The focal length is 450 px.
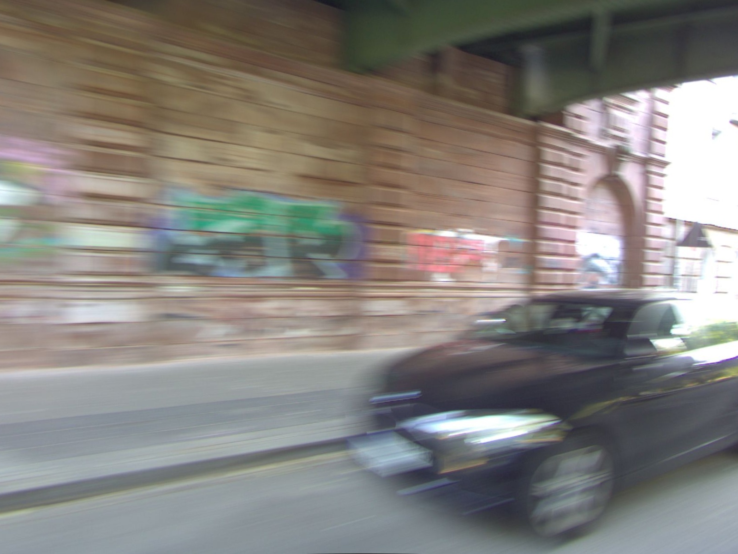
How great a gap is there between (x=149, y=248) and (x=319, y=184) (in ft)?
8.80

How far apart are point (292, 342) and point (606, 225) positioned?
904 centimetres

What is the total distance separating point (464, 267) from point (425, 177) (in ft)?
6.15

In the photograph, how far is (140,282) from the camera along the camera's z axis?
597 cm

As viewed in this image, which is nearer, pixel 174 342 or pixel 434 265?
pixel 174 342

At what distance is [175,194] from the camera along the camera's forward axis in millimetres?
6268

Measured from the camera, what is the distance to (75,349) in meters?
5.57

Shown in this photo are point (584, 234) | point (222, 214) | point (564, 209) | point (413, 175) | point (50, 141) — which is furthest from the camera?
point (584, 234)

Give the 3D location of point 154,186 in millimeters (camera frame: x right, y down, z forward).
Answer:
(-2890, -1175, 6114)

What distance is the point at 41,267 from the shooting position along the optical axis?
556 centimetres

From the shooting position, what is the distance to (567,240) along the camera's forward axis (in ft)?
34.1

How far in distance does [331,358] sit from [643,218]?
9367mm

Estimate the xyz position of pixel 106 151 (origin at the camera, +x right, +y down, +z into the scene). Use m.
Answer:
(-3.34, -1.53, 5.77)

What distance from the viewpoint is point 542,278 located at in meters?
9.80

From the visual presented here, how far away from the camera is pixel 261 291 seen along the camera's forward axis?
6.88 meters

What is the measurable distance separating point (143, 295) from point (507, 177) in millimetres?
7111

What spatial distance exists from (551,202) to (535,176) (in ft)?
2.17

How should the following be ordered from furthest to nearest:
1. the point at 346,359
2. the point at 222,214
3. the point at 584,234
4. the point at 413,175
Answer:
the point at 584,234 > the point at 413,175 > the point at 346,359 > the point at 222,214

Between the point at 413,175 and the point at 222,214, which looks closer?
the point at 222,214

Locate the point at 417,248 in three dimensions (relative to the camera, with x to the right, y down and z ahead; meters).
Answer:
(0.88, -0.50, 8.32)

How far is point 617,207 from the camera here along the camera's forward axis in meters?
12.0

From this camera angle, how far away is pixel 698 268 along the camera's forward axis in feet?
47.4

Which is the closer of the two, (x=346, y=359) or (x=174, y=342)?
(x=174, y=342)
